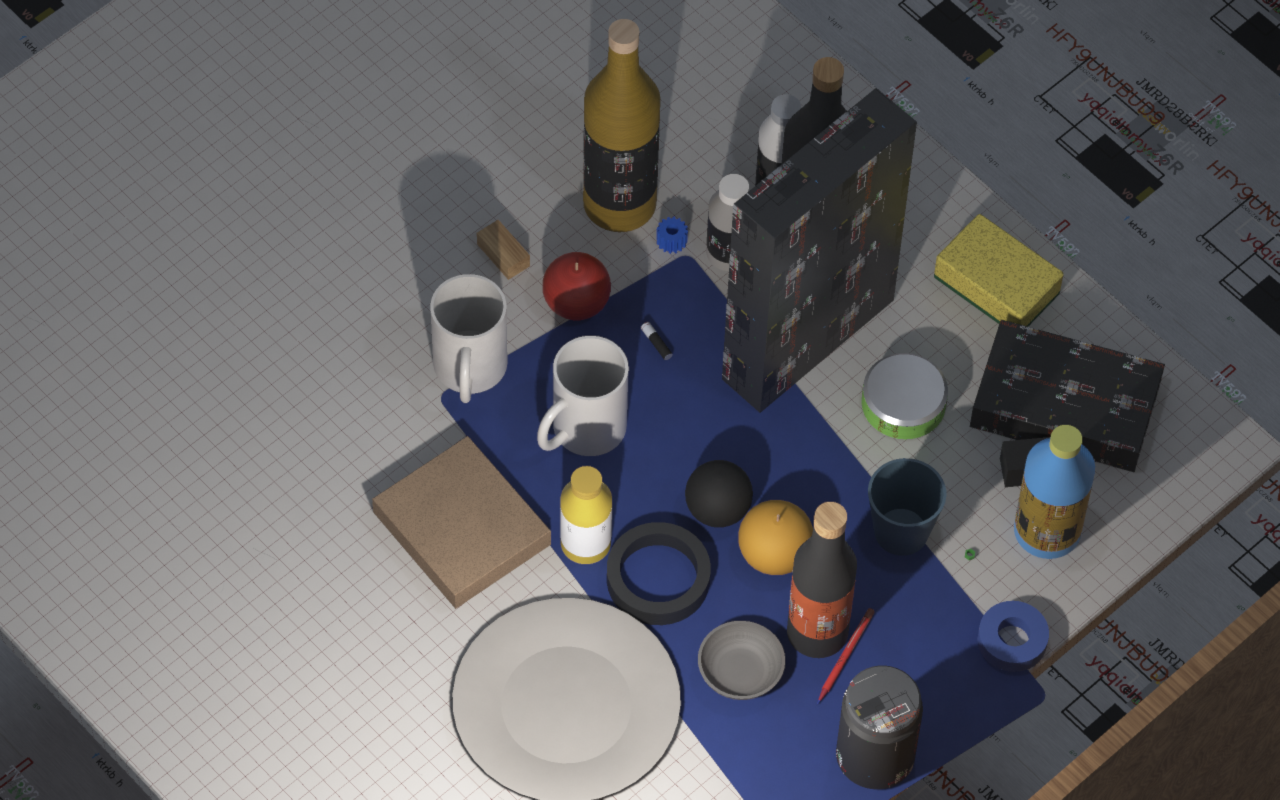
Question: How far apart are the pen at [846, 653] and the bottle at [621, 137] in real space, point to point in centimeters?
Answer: 56 cm.

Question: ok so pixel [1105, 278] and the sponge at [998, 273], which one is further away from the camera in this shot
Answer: Pixel [1105, 278].

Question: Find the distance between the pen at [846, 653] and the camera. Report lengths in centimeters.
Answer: 408 cm.

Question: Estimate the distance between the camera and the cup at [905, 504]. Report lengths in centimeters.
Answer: 416 cm.

